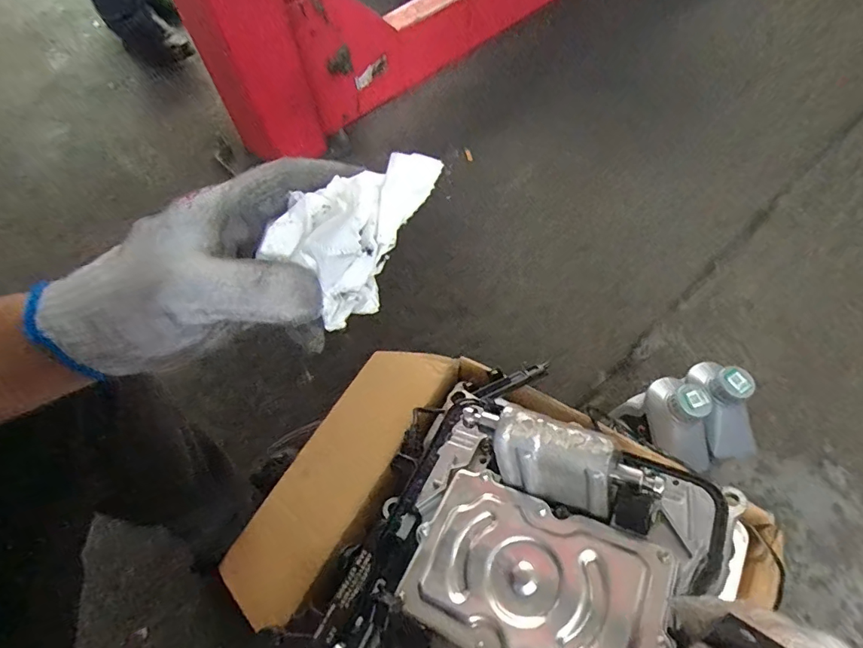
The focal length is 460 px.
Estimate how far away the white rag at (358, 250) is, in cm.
21.7
